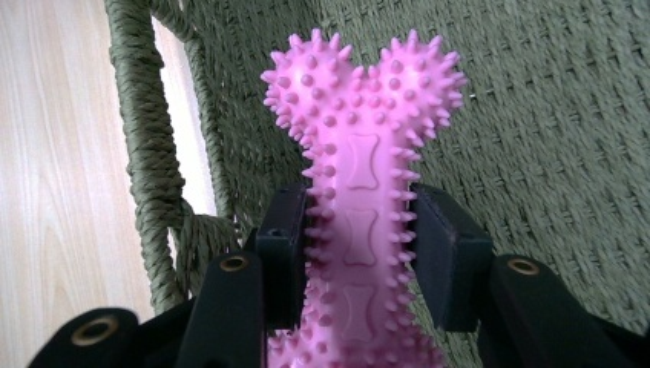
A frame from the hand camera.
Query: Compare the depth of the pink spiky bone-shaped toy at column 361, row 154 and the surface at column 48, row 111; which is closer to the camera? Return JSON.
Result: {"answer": "pink spiky bone-shaped toy at column 361, row 154"}
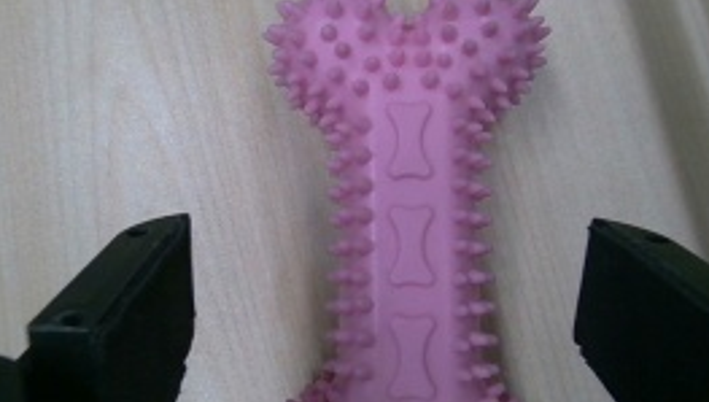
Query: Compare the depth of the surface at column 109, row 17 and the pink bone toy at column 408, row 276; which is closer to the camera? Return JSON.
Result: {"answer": "pink bone toy at column 408, row 276"}
